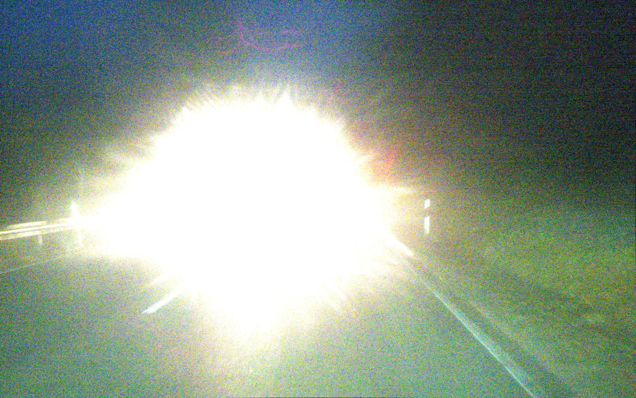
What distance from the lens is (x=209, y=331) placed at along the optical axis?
447 inches

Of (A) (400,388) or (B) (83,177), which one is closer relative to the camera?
(A) (400,388)

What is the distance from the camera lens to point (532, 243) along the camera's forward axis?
1997 centimetres

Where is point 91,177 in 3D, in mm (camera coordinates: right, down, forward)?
(-5864, -444, 29679)

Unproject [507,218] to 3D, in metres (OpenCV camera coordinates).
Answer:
(4.38, 0.53, 25.89)

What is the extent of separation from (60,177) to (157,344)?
19.8 metres

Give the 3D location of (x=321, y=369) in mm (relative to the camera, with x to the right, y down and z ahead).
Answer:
(44, 1377, 9010)

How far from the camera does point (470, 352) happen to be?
1013cm

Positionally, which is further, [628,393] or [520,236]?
[520,236]

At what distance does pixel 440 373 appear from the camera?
29.7ft

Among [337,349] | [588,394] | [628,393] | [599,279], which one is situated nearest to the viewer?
[628,393]

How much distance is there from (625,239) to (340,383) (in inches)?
358

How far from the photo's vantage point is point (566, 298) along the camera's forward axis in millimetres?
14627

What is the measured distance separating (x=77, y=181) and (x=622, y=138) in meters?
13.8

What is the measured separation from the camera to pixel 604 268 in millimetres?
14895

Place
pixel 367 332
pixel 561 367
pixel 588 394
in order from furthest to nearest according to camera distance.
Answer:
pixel 367 332 > pixel 561 367 > pixel 588 394

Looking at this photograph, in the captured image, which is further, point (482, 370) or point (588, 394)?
point (482, 370)

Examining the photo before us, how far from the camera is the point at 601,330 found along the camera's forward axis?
1098 centimetres

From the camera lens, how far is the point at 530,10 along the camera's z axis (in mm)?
28482

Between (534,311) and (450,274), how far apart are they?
519 cm

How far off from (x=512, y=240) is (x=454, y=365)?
40.7ft

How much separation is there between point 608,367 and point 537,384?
59 centimetres

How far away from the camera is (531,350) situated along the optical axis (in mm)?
9948
